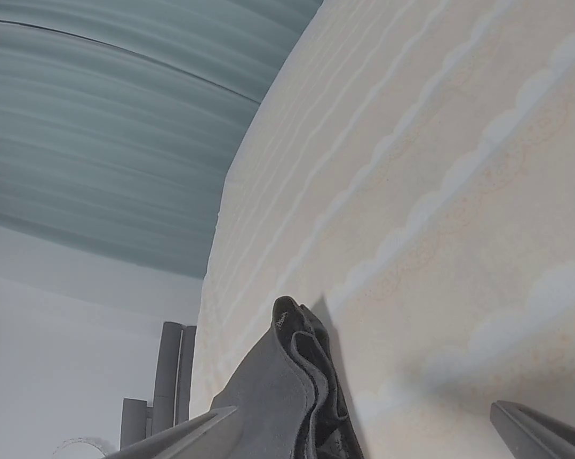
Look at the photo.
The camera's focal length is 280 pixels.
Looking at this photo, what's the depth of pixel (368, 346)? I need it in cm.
Its depth is about 14.0 centimeters.
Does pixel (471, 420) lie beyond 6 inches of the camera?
no
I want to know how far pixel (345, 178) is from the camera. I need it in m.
That's 0.230 meters.
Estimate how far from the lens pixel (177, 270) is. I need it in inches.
I'd estimate 96.8 inches.
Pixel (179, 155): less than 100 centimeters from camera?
no
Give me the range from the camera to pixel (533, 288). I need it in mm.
Pixel (533, 288) sits about 70 millimeters away.
